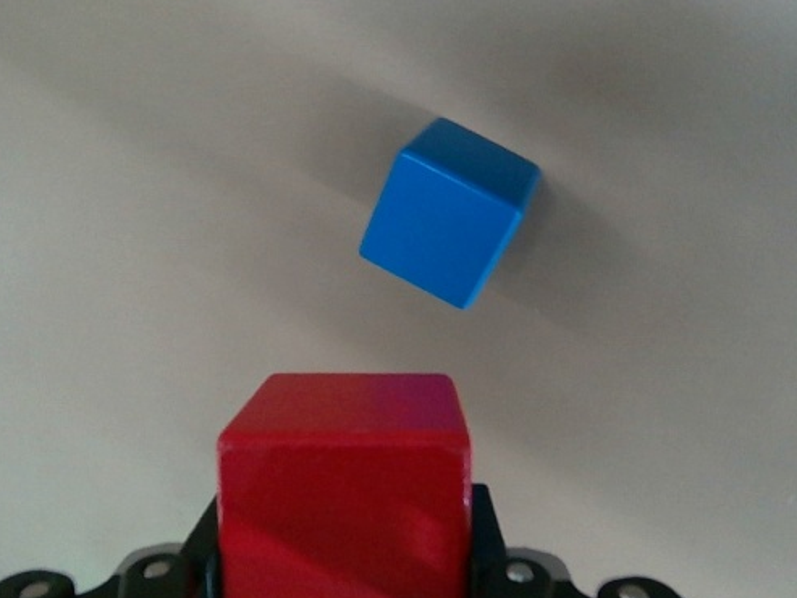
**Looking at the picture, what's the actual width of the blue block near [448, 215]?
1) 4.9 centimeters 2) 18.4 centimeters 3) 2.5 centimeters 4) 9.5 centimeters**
1

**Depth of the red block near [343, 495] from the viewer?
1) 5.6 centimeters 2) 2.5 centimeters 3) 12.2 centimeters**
3

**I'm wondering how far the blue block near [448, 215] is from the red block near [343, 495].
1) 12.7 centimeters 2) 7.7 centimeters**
1

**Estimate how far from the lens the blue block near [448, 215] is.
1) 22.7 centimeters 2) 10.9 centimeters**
1

